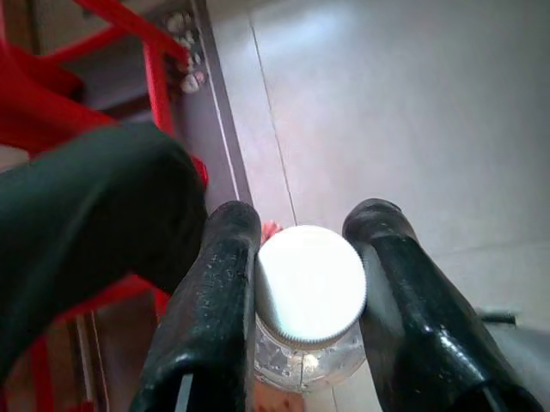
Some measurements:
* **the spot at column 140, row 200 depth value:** 27.5 centimetres.
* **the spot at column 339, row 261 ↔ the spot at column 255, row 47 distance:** 79.0 centimetres.
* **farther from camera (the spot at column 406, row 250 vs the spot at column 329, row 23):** The spot at column 329, row 23.
